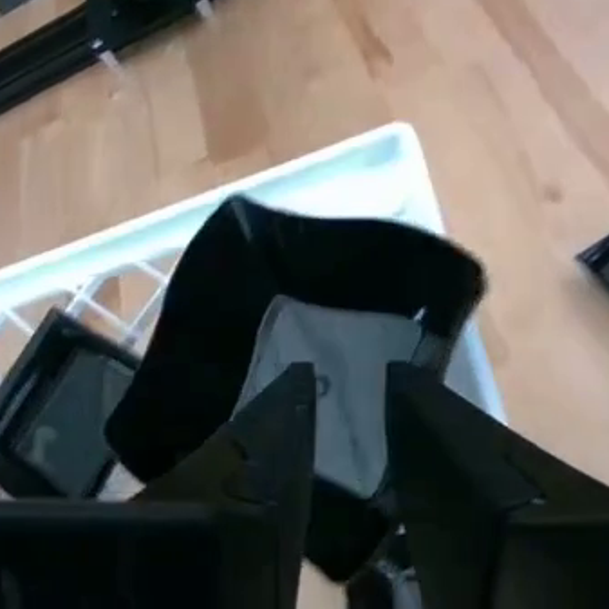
Say whether the square plate located at (35,447) is less than 100 mm from the pincer tips. Reply YES or NO.
NO
